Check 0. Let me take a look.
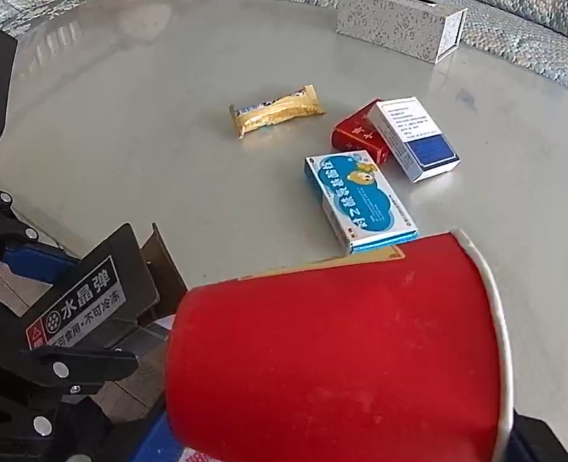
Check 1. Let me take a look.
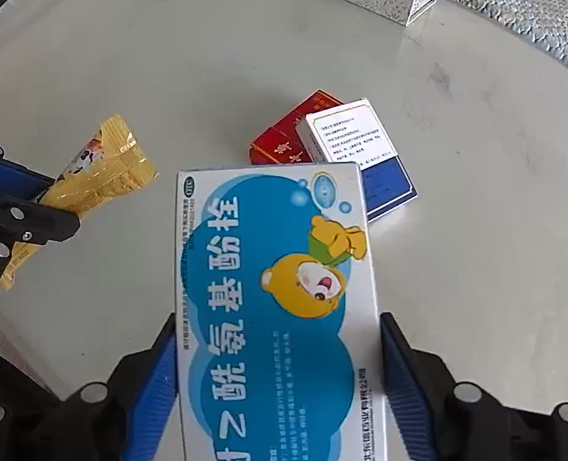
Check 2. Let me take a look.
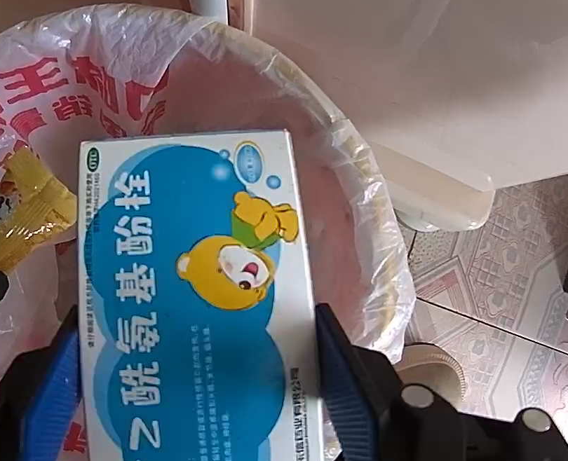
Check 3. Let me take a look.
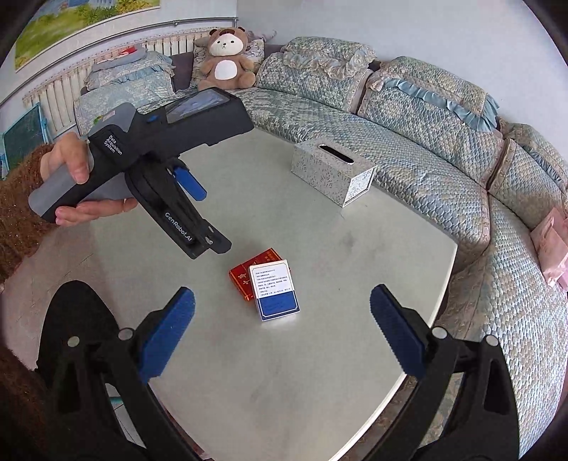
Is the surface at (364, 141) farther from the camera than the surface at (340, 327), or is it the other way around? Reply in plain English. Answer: The surface at (364, 141).
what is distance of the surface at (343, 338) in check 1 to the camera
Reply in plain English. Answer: Looks like 0.103 metres.
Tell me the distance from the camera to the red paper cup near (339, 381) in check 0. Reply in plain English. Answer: The camera is 0.086 metres from the red paper cup near (339, 381) in check 0.
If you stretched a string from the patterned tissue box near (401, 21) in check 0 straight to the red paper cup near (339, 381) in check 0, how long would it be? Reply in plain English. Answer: Estimated: 0.620 metres.
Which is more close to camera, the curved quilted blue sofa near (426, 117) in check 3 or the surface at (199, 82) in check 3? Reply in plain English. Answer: Looks like the curved quilted blue sofa near (426, 117) in check 3.
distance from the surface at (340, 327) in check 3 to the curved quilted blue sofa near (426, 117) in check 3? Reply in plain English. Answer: That's roughly 1.219 metres.
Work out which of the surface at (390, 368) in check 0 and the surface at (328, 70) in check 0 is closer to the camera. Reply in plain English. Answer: The surface at (390, 368) in check 0.
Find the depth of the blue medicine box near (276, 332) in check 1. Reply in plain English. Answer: The camera is 0.103 metres from the blue medicine box near (276, 332) in check 1.
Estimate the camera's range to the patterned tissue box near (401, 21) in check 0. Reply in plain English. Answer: 0.553 metres or so.
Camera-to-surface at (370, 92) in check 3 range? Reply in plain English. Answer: 1.088 metres.
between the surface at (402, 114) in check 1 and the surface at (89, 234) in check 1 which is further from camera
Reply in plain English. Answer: It's the surface at (402, 114) in check 1.
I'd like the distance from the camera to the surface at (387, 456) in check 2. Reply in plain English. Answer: 0.068 metres.
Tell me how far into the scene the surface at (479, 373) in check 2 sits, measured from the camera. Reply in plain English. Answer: Maybe 0.439 metres.
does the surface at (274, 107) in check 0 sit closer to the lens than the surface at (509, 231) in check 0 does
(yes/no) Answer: No
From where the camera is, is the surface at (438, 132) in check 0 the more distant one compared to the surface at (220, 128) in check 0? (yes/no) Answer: No
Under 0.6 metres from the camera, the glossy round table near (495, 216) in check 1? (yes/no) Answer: Yes
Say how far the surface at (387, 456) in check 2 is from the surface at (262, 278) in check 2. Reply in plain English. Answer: Estimated: 0.055 metres.
